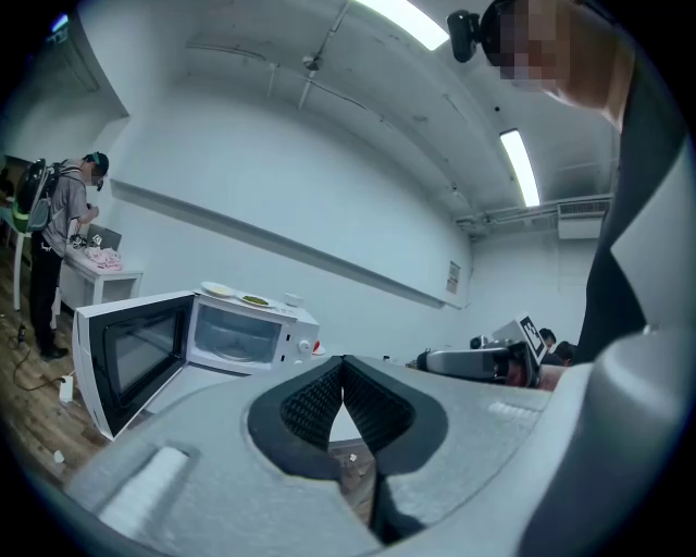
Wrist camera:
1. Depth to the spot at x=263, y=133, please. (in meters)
1.3
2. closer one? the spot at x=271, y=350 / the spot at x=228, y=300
spot at x=228, y=300
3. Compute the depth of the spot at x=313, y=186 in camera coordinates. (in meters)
1.6
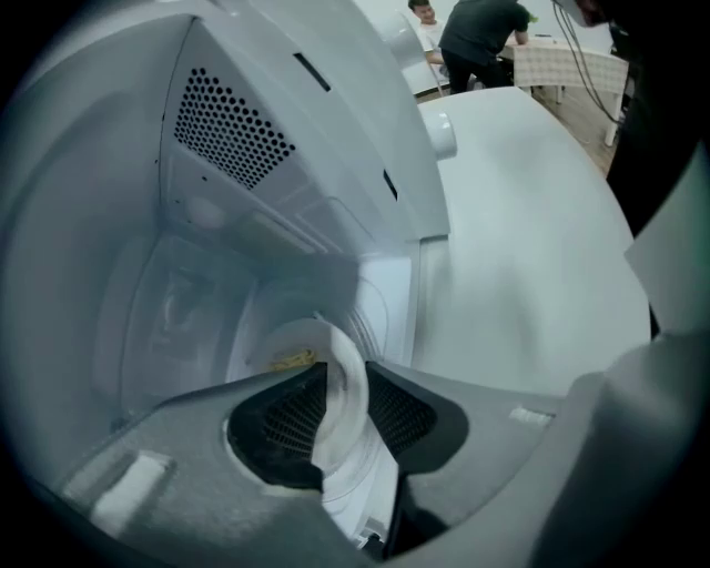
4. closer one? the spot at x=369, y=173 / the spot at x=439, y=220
spot at x=369, y=173
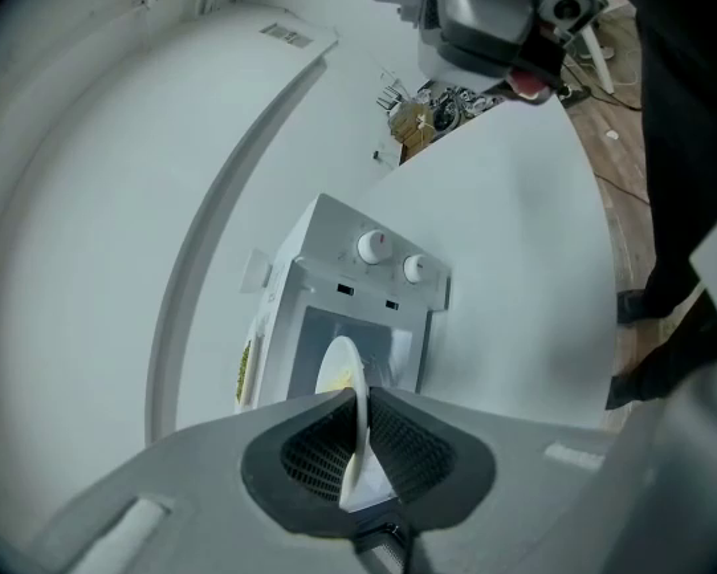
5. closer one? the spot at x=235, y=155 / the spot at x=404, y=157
spot at x=235, y=155
